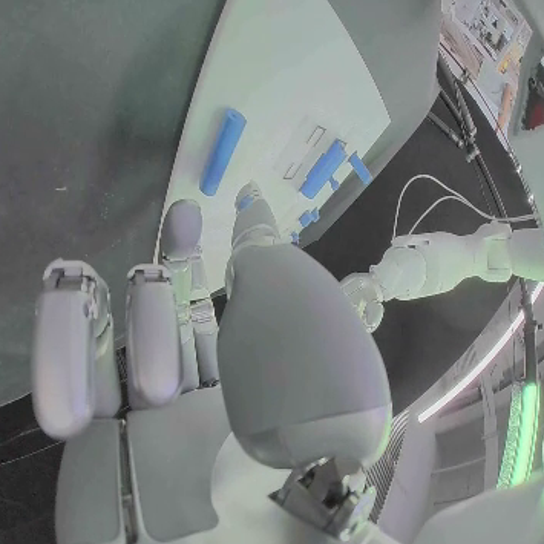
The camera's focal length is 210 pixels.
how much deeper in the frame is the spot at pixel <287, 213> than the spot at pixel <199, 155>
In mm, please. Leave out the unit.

201

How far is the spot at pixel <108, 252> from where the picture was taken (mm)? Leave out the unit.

128

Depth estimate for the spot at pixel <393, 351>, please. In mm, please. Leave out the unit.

1044

